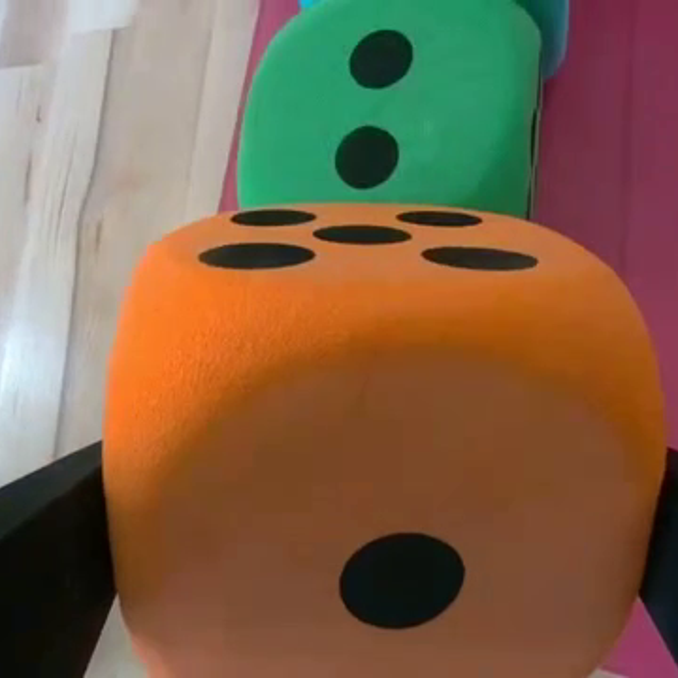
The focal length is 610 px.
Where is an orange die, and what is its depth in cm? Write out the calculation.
Location: (385, 424)
Opposite edges: (106, 440), (663, 440)
Size in the image = 663 - 106 = 557 px
True size ≈ 7.1 cm
Depth = focal length × true size / size in the image = 610 × 7.1 / 557 = 7.8 cm
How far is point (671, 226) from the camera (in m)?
0.202
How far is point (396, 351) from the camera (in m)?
0.069
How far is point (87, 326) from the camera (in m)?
0.272
